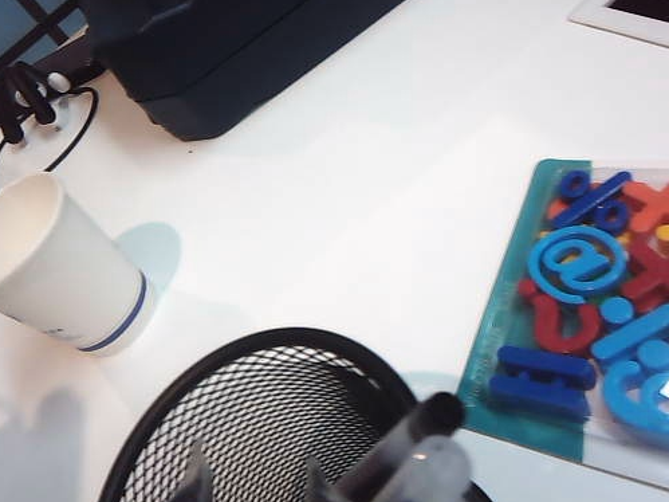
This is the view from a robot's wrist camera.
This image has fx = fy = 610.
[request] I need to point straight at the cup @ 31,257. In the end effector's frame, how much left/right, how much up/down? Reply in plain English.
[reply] Aligning the claw with the cup @ 31,257 in the tool frame takes 0.119 meters left and 0.068 meters down.
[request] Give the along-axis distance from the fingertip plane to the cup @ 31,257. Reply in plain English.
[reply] The approach depth from the fingertips to the cup @ 31,257 is about 0.163 meters.
